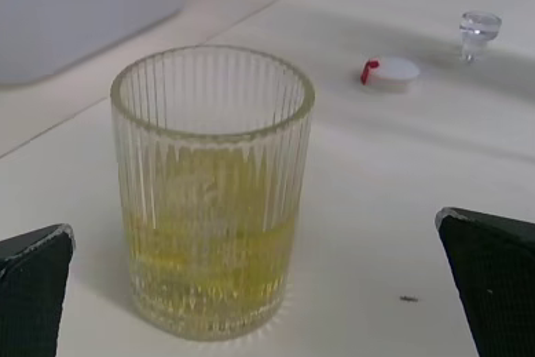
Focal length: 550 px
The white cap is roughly 36 millimeters across.
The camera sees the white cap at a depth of 379 millimeters.
